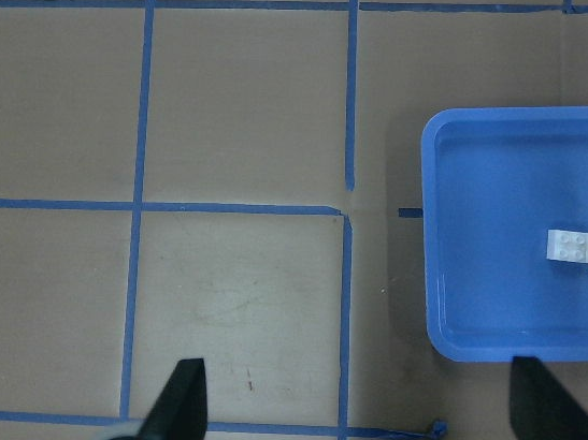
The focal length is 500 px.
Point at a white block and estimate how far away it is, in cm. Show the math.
Location: (567, 246)
Endpoints: (581, 262), (583, 232)
Size in pixels = sqrt((583 - 581)^2 + (262 - 232)^2) = 30 px
Physical size ≈ 3.2 cm
Depth = focal length * physical size / size in pixels = 500 * 3.2 / 30 = 53.3 cm
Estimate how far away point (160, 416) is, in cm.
11.3
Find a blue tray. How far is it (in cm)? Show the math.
Location: (511, 174)
Endpoints: (542, 108), (544, 358)
Size in pixels = sqrt((544 - 542)^2 + (358 - 108)^2) = 250 px
Physical size ≈ 26.0 cm
Depth = focal length * physical size / size in pixels = 500 * 26.0 / 250 = 52.0 cm
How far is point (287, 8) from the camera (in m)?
0.587
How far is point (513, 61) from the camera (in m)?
0.569
